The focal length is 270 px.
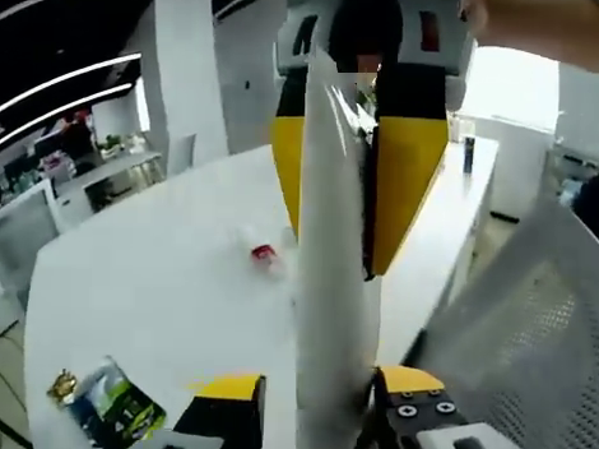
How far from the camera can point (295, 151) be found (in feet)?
0.270

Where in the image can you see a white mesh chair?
(546, 348)

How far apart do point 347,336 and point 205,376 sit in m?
0.271

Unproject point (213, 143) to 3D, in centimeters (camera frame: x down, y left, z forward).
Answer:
(-96.0, 102.0, 298.8)

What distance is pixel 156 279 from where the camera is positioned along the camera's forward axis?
1.473 ft

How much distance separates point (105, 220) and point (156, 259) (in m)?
0.515

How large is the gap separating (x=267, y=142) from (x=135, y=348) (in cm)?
348.8

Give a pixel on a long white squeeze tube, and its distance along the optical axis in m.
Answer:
(329, 310), 0.071 m

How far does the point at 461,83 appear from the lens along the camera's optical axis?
2.69 inches

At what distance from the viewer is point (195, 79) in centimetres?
257.7

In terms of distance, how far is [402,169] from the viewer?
68mm

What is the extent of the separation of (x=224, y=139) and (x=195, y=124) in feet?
1.475

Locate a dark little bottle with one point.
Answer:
(469,152)

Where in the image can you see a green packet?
(112, 408)

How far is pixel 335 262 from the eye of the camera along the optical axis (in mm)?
67

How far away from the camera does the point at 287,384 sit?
0.827 ft

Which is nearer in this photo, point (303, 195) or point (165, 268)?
point (303, 195)

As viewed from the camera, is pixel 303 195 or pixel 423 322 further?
pixel 423 322

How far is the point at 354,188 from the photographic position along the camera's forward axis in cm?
6.5

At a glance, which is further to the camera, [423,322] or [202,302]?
[202,302]

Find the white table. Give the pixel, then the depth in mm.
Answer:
(163,283), 437 mm

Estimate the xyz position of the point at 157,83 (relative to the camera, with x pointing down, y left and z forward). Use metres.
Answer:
(-1.530, 1.544, 2.332)
